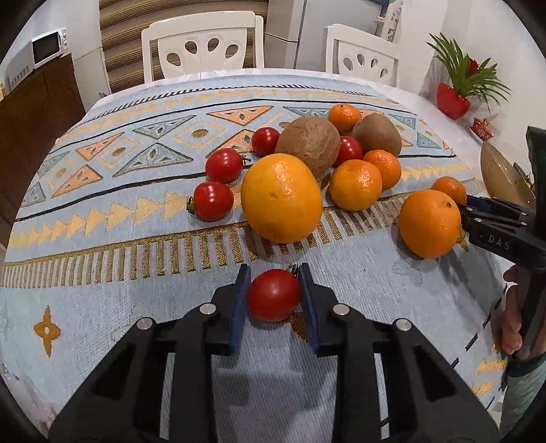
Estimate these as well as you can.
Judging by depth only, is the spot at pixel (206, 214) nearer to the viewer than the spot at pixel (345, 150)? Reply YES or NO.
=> YES.
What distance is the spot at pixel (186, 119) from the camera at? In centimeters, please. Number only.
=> 22.1
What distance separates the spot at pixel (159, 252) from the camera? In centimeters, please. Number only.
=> 12.7
